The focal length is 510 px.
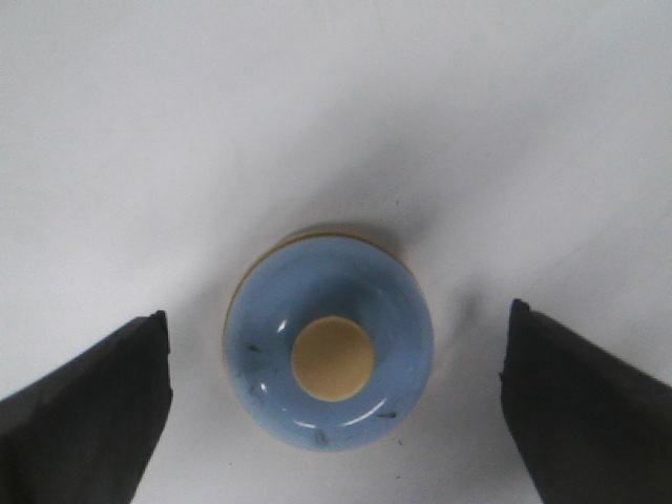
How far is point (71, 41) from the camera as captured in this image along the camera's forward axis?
0.554ft

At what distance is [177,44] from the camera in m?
0.17

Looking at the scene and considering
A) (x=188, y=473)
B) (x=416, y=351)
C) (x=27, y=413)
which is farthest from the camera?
(x=188, y=473)

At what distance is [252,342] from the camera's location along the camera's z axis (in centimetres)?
13.2

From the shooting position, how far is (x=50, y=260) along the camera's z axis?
0.17m

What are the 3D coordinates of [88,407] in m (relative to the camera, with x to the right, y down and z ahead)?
(-0.038, 0.027, 0.079)

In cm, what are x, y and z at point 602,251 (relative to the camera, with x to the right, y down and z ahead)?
(8.9, 0.8, 17.4)

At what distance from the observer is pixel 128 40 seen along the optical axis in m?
0.17

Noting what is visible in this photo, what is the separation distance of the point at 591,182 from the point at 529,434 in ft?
0.35

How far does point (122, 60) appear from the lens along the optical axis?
6.67 inches

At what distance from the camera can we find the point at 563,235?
17.4 centimetres

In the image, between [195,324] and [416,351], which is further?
[195,324]

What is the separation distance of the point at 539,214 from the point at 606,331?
0.146 feet

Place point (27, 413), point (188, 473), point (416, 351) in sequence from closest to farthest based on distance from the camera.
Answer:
point (27, 413), point (416, 351), point (188, 473)

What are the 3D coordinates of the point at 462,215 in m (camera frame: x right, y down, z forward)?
(0.042, -0.004, 0.173)

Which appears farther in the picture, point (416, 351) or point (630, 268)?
point (630, 268)

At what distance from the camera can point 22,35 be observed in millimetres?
168

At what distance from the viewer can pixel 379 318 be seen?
0.436 ft

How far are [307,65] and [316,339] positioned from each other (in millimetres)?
95

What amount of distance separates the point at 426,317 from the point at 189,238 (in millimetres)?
80

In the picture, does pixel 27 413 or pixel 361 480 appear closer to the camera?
pixel 27 413

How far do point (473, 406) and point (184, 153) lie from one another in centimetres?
12.5

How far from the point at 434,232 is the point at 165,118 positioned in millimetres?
96
